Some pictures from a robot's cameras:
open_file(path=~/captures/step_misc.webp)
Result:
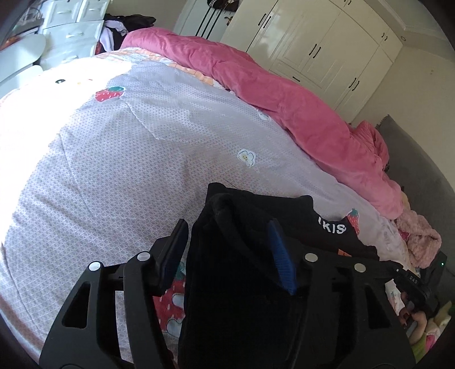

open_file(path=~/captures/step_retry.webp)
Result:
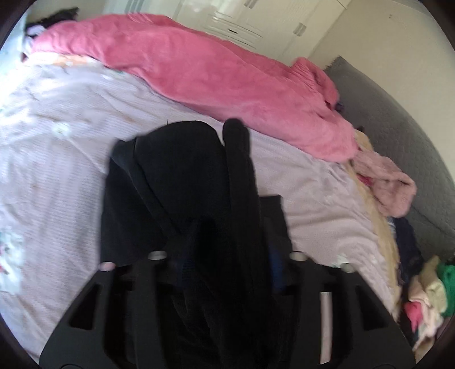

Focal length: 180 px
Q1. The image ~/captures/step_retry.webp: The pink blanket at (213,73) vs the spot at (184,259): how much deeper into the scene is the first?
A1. 249 millimeters

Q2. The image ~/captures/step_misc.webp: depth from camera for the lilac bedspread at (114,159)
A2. 169 millimeters

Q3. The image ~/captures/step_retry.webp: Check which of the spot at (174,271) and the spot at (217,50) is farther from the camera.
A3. the spot at (217,50)

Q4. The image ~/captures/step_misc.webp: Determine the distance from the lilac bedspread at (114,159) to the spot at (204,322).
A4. 189 millimeters

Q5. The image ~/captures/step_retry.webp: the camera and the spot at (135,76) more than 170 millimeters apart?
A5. yep

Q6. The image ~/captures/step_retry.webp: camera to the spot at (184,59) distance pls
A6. 318 millimeters

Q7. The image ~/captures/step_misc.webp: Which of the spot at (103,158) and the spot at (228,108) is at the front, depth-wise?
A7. the spot at (103,158)

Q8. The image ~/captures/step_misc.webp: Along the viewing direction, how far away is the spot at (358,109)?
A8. 2068 millimeters

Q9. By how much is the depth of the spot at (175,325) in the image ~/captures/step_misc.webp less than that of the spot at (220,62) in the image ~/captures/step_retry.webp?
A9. 228 millimeters

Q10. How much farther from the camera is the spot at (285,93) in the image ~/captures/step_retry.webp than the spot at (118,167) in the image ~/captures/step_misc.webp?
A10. 208 millimeters

